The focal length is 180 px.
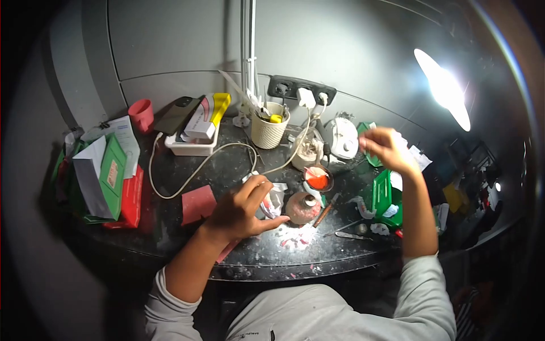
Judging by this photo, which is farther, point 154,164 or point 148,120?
point 154,164

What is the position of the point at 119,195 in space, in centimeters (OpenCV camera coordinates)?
(-31.2, 3.3, 26.2)

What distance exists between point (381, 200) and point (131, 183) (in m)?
0.693

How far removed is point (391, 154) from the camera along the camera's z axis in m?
0.279

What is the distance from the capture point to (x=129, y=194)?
303 mm

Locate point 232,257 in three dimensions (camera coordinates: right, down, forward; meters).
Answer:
(-0.080, 0.168, 0.349)

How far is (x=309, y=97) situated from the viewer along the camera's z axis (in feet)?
1.554

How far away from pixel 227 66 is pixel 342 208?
1.708ft

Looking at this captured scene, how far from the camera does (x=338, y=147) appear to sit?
532mm

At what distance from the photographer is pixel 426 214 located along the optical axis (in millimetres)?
257

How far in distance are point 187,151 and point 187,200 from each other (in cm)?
13.7

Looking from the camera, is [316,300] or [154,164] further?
[154,164]

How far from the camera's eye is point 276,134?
468 mm

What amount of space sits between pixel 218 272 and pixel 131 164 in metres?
0.313

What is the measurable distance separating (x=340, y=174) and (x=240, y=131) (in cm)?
34.4

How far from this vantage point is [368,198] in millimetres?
502

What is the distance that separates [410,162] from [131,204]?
0.608 metres

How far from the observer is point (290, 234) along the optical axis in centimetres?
39.9

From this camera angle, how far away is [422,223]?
265mm

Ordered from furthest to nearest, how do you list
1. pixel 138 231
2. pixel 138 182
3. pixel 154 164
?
pixel 154 164
pixel 138 182
pixel 138 231

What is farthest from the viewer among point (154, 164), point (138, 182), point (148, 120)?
point (154, 164)

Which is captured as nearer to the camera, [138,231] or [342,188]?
[138,231]

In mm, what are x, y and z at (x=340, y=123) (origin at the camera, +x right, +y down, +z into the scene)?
(239, -190, 536)
